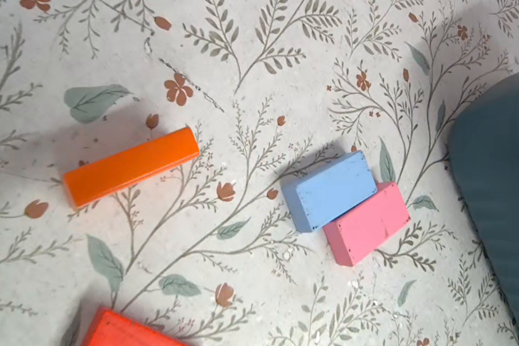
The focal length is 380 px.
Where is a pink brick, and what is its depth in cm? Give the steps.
Location: (368, 223)
Endpoints: (354, 207), (381, 244)
Size in the image = √((381 - 354)² + (244 - 207)²) = 46 px
Physical size ≈ 3.0 cm
Depth = focal length · physical size / size in the image = 380 · 3.0 / 46 = 24.8 cm
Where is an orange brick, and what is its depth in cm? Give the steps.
Location: (129, 167)
Endpoints: (67, 193), (194, 138)
Size in the image = √((194 - 67)² + (193 - 138)²) = 138 px
Physical size ≈ 6.2 cm
Depth = focal length · physical size / size in the image = 380 · 6.2 / 138 = 17.1 cm
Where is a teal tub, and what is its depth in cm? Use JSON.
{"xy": [511, 239], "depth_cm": 29.0}
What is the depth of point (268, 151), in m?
0.244
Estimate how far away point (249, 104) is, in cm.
24.3
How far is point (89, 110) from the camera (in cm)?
20.2
